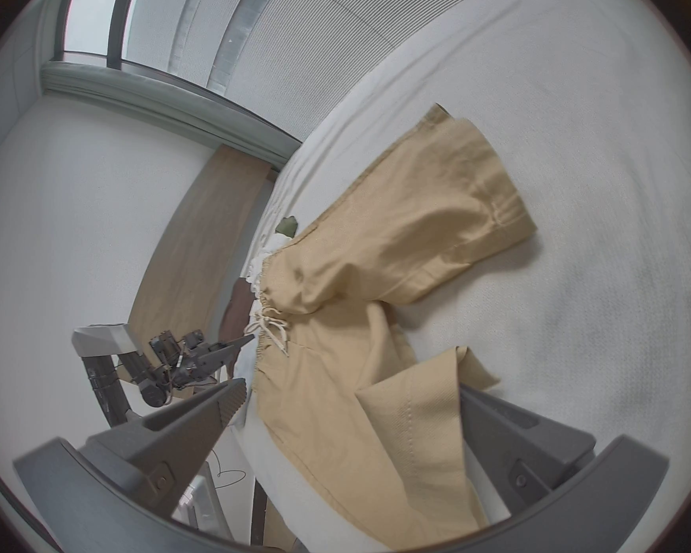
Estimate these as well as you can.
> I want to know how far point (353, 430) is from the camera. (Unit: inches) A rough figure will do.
around 7 in
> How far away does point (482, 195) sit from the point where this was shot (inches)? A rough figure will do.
around 5 in
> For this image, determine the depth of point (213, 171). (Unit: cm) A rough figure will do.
around 104 cm
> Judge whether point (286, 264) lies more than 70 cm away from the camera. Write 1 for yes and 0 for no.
0
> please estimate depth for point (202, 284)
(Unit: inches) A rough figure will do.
around 35 in
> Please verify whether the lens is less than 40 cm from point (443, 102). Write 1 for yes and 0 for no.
1
